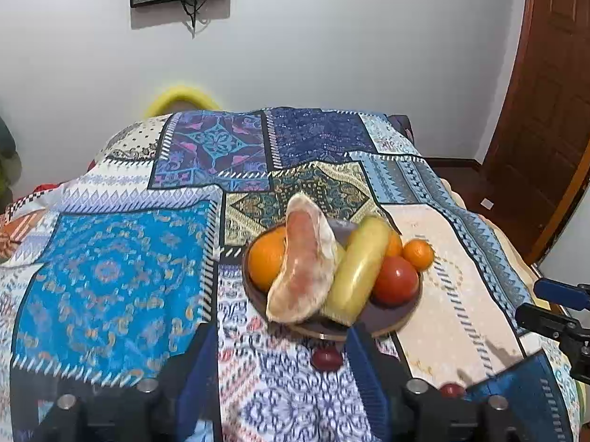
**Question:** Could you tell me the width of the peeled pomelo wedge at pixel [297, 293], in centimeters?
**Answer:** 4.5 cm

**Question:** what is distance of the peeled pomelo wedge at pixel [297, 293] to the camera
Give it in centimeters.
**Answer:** 23.9 cm

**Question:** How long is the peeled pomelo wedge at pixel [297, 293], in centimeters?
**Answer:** 9.9 cm

